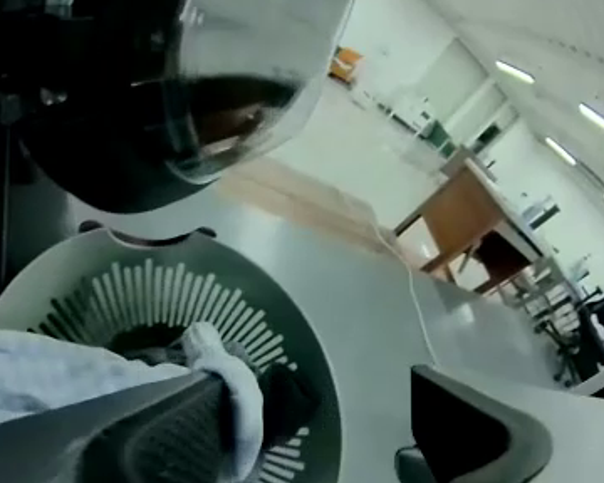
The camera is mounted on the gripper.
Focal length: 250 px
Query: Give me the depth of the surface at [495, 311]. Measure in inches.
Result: Close to 51.0 in.
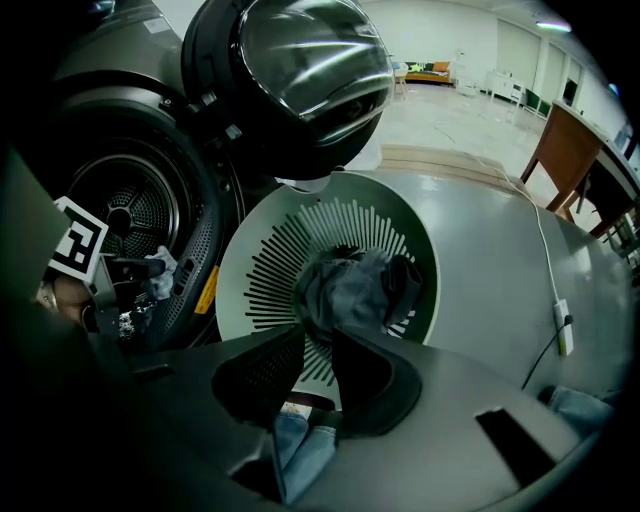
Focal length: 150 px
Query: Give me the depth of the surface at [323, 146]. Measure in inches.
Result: Close to 10.5 in.
